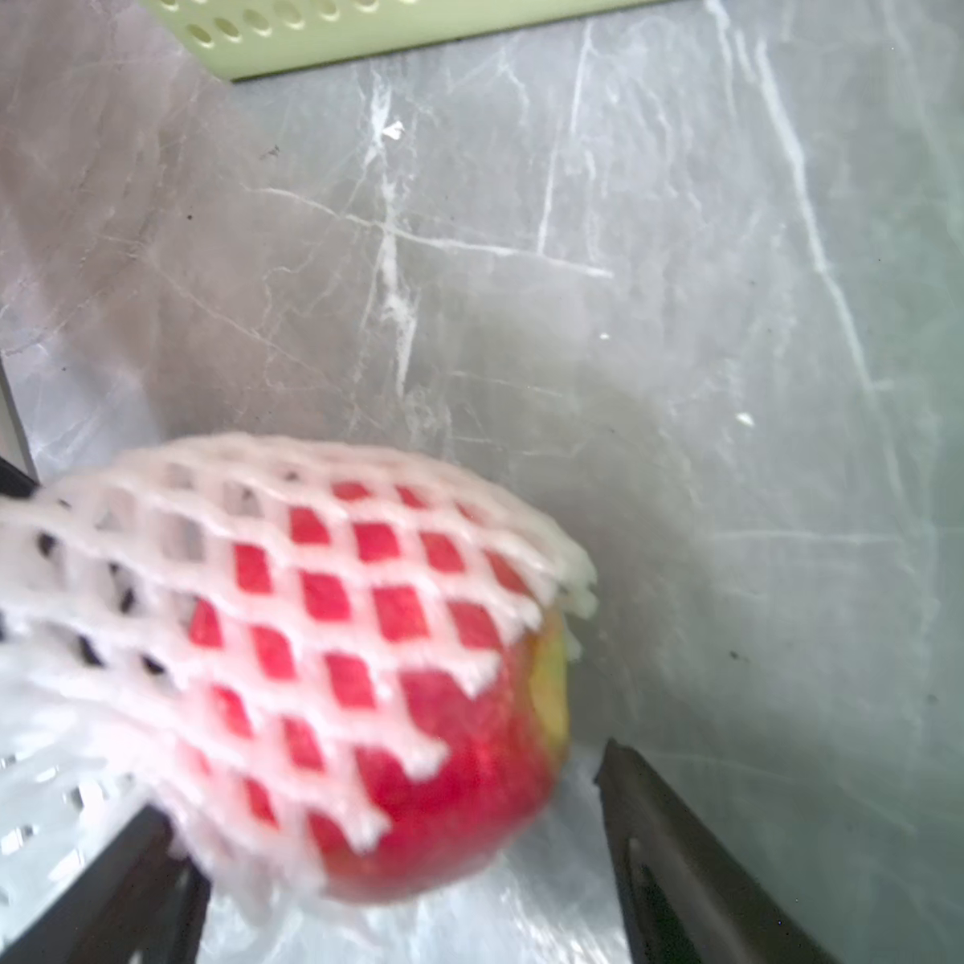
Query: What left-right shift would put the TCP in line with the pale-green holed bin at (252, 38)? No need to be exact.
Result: Left 6 centimetres
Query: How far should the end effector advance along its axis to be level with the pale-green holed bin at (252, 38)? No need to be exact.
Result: 17 centimetres
